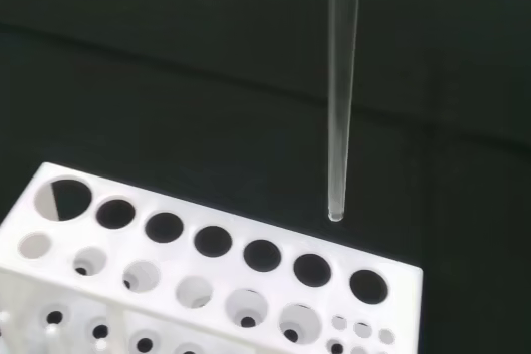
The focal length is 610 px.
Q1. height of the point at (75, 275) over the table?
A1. Approx. 85 mm.

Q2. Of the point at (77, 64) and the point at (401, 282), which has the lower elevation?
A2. The point at (77, 64).

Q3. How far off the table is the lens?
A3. Approx. 378 mm.

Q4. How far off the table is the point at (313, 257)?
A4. Approx. 80 mm.

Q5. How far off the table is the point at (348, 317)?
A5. Approx. 86 mm.

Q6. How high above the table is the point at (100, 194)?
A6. Approx. 85 mm.

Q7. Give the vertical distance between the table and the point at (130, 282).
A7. Approx. 77 mm.

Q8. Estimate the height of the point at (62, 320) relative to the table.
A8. Approx. 0 mm.

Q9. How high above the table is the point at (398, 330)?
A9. Approx. 86 mm.

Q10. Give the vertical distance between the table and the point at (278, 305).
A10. Approx. 86 mm.

